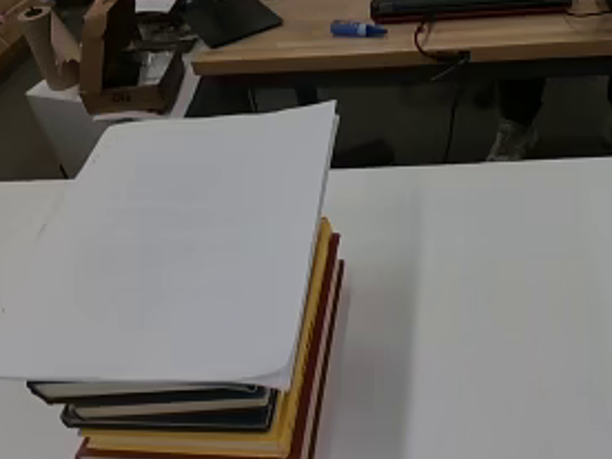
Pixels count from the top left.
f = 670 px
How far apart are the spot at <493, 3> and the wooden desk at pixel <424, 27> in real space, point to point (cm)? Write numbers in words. thirteen centimetres
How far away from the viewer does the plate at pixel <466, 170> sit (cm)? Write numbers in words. not in this picture
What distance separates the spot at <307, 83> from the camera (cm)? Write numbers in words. one hundred thirty-one centimetres
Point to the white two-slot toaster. no white two-slot toaster in view
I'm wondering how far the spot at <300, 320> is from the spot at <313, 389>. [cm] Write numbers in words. fourteen centimetres
